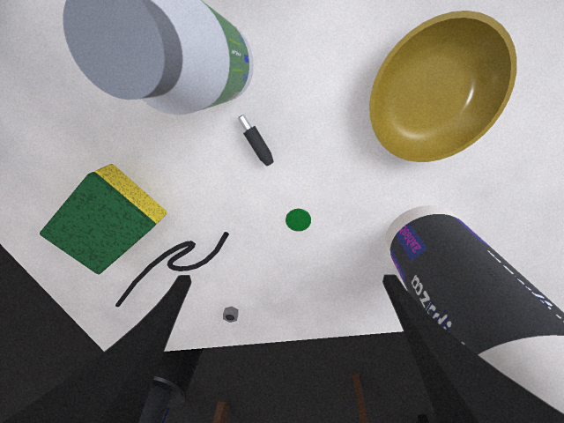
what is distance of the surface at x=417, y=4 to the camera Maybe 5.6 in.
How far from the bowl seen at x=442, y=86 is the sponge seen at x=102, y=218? About 10.7 in, straight-line.
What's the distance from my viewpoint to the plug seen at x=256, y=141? Roughly 7.0 in.
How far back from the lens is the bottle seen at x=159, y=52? Estimated at 2.9 in.
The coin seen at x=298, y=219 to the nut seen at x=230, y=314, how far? They're about 5.7 in apart.
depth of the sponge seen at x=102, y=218 About 7.9 in from the camera.
